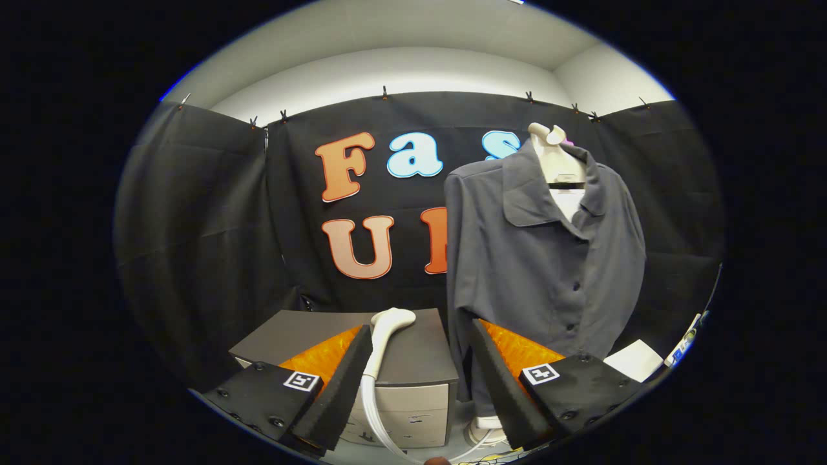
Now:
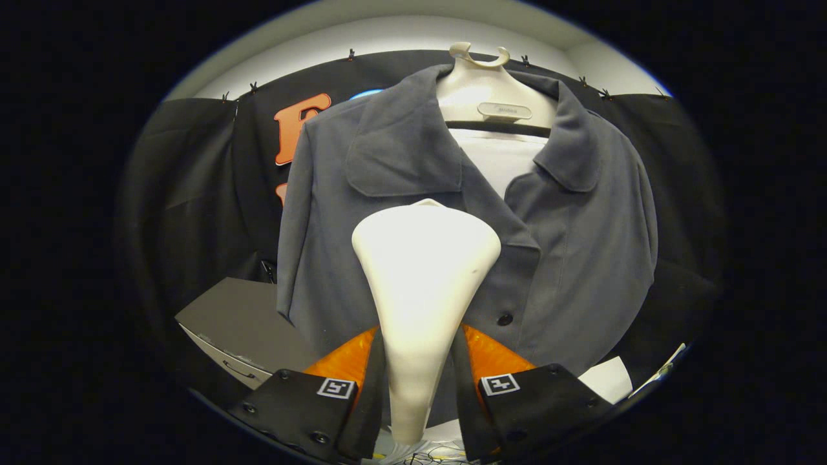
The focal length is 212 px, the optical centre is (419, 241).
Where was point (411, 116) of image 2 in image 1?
[532, 181]
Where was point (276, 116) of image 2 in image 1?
[318, 151]
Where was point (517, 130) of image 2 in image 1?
[570, 186]
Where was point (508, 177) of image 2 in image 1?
[571, 213]
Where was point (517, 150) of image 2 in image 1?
[572, 198]
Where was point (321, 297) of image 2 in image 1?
[487, 289]
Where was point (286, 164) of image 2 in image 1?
[336, 201]
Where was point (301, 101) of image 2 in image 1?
[344, 138]
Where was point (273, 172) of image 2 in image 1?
[317, 208]
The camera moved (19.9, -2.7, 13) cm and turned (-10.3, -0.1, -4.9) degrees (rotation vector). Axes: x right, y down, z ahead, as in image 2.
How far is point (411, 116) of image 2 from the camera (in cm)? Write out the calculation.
In image 1: (532, 181)
Lens distortion: too large to triangulate
Depth ≈ 14.1 cm
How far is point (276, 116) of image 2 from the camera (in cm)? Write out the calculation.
In image 1: (318, 151)
Lens distortion: too large to triangulate
Depth ≈ 63.3 cm
